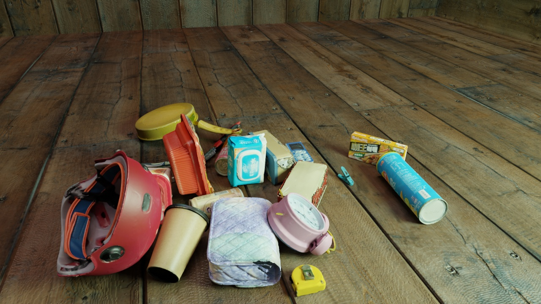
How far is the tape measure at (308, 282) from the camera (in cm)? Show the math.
Endpoints: (291, 284), (323, 277)
Real size ≈ 5.9 cm
Size in pixels = sqrt((323 - 291)^2 + (284 - 277)^2) = 33 px
Focal length ≈ 390 px
Distance = focal length * real size / size in pixels = 390 * 5.9 / 33 = 69.7 cm
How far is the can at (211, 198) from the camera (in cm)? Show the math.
Endpoints: (189, 205), (242, 192)
Real size ≈ 12.3 cm
Size in pixels = sqrt((242 - 189)^2 + (205 - 192)^2) = 55 px
Distance = focal length * real size / size in pixels = 390 * 12.3 / 55 = 87.2 cm
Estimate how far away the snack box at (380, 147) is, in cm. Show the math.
Endpoints: (350, 144), (405, 159)
Real size ≈ 15.8 cm
Size in pixels = sqrt((405 - 350)^2 + (159 - 144)^2) = 57 px
Distance = focal length * real size / size in pixels = 390 * 15.8 / 57 = 108.1 cm
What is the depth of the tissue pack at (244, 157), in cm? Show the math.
Endpoints: (247, 135), (247, 184)
Real size ≈ 12.3 cm
Size in pixels = 184 - 135 = 49 px
Distance = focal length * real size / size in pixels = 390 * 12.3 / 49 = 97.9 cm
